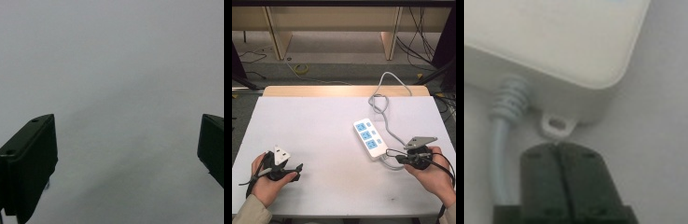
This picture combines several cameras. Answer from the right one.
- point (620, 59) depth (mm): 165
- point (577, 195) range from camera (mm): 85
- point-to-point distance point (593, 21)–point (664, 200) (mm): 72
